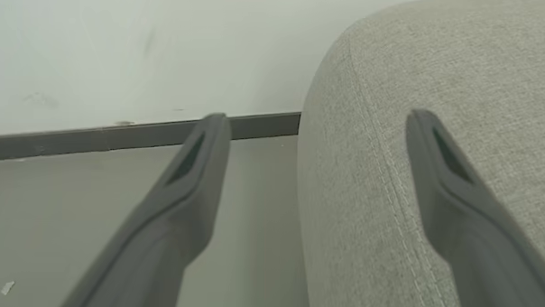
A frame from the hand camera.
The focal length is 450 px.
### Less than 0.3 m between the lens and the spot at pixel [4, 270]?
no

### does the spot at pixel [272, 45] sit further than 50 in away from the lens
no

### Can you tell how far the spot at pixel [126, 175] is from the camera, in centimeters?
The spot at pixel [126, 175] sits about 69.4 cm away.

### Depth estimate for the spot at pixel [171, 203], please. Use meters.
Approximately 0.081 m.

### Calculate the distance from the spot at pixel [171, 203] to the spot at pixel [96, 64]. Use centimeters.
Around 60.5 cm.

